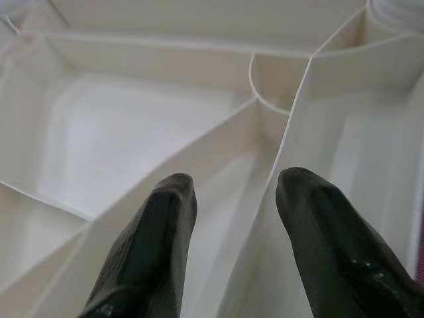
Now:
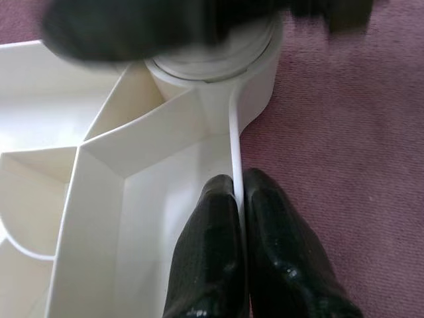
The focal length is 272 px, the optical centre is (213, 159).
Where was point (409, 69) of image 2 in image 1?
out of view
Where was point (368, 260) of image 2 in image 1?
out of view
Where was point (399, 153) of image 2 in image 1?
out of view
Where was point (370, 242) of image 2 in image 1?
out of view
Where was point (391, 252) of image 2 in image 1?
out of view
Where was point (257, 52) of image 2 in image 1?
out of view
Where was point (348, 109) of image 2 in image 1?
out of view
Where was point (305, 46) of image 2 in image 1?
out of view
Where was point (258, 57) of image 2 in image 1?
out of view
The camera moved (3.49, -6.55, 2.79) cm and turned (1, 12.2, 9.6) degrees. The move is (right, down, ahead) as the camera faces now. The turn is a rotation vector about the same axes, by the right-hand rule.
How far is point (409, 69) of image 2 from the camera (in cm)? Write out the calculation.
Same point in image 1: out of view, so can't triangulate
Estimated depth ≈ 14.9 cm
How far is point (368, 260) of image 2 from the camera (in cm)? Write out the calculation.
Same point in image 1: out of view, so can't triangulate
Estimated depth ≈ 11.6 cm
